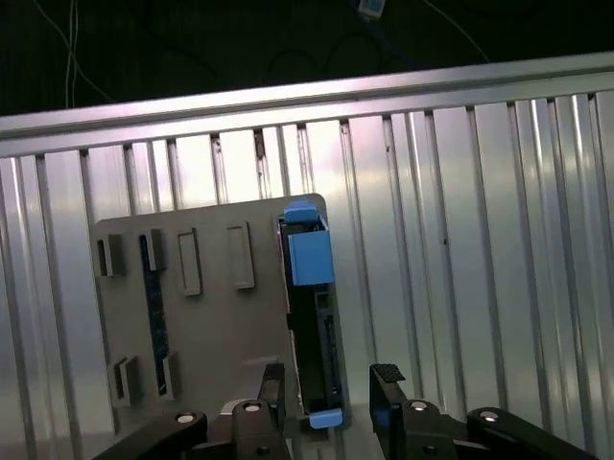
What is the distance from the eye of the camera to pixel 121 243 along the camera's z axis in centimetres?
33.5

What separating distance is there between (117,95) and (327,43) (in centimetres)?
66.7

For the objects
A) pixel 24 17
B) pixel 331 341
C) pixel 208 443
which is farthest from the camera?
pixel 24 17

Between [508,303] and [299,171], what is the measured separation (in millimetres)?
234

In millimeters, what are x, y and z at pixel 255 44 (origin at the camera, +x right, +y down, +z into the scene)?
(-151, -586, 1168)

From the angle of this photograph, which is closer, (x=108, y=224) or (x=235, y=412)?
(x=235, y=412)

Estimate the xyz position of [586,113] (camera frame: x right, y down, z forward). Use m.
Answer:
(0.271, -0.116, 0.361)

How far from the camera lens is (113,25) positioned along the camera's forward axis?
116.4cm

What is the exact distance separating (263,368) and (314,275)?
0.185 meters

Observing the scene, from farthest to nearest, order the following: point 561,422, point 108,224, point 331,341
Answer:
point 561,422 → point 108,224 → point 331,341

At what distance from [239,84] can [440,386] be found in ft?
3.489

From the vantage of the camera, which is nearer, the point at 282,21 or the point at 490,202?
the point at 490,202

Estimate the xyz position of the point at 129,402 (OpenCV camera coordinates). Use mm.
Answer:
(-147, 142, 317)

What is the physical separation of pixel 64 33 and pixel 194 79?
0.426 metres

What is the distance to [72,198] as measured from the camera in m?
0.344

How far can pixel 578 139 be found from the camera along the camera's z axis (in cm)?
36.2

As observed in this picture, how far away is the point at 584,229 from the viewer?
1.188 ft

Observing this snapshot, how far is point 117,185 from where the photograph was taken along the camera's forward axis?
1.136 feet

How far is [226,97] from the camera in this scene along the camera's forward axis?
34.9cm

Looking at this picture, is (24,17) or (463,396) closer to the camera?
(463,396)

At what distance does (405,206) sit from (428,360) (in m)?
0.147

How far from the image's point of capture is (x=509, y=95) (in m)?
0.357

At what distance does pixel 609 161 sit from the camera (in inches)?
14.22
